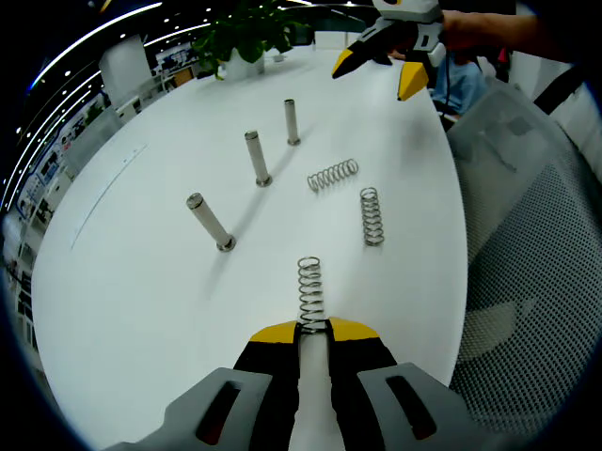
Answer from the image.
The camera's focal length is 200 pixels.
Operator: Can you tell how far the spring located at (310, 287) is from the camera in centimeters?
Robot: Approx. 13.8 centimetres
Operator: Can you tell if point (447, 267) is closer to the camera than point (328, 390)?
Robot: No
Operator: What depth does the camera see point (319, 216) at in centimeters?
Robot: Approx. 17.2 centimetres
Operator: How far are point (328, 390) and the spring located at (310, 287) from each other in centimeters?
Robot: Approx. 7.5 centimetres
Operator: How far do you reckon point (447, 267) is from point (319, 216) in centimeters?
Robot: Approx. 12.2 centimetres
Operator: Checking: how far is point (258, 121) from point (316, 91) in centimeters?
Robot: Approx. 17.3 centimetres
